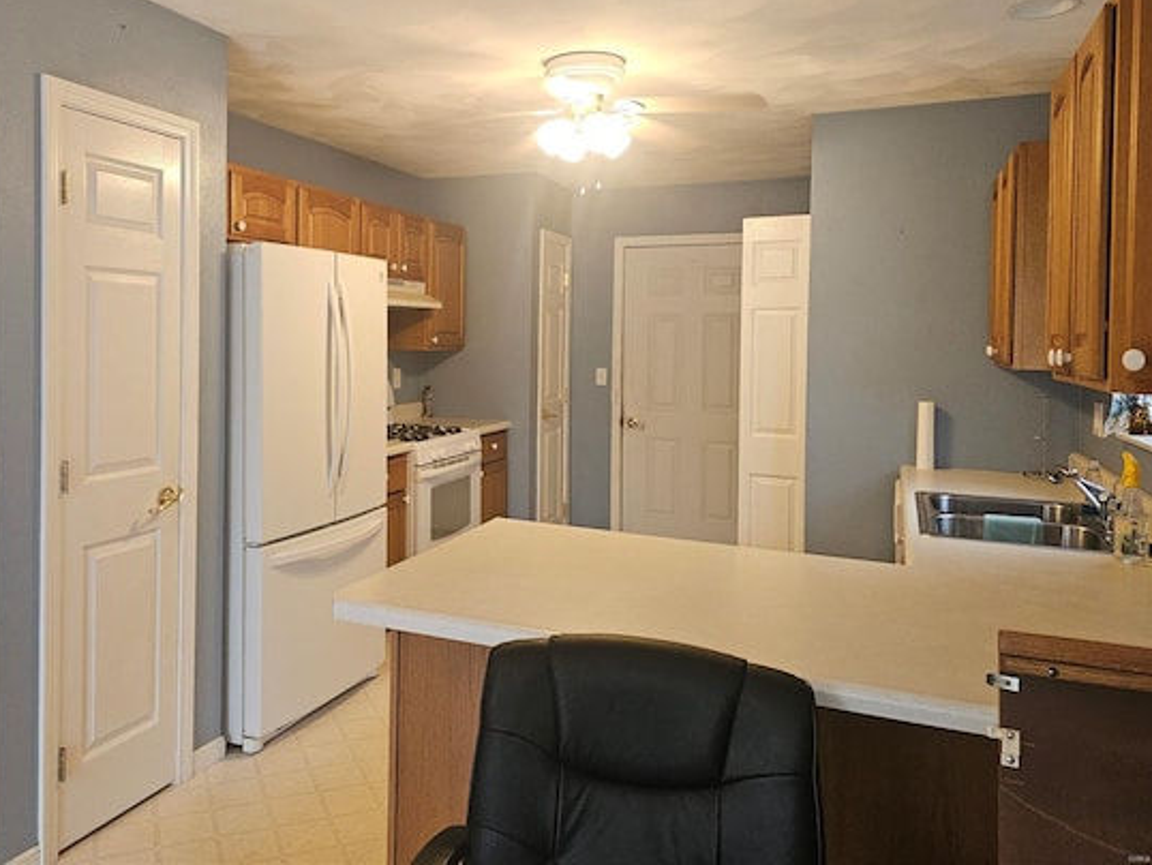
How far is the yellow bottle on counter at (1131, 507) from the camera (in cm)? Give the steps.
Endpoints: (1131, 452), (1130, 562)
Actual size ≈ 28.2 cm
Apparent size = sqrt((1131 - 1130)^2 + (562 - 452)^2) = 110 px
Focal length ≈ 930 px
Distance = focal length * actual size / apparent size = 930 * 28.2 / 110 = 238.4 cm
